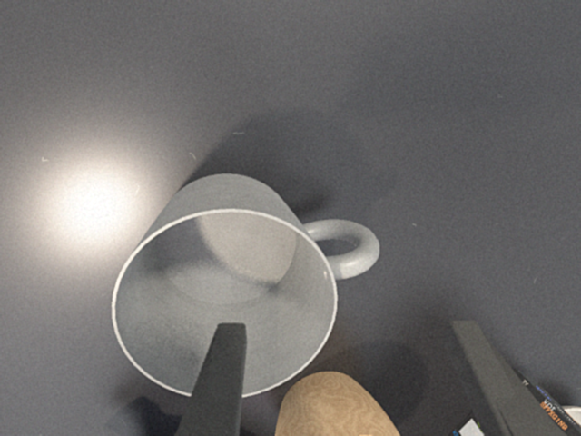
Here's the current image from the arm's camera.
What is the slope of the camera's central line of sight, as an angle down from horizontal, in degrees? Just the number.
67
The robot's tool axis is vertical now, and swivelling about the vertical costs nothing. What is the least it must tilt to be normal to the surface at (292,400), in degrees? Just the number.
73
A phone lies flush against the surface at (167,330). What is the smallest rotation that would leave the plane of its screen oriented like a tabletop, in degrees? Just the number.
86
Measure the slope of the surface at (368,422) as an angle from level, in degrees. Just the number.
87
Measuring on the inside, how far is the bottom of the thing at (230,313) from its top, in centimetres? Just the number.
6.3
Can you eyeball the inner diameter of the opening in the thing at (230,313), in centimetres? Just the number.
8.2
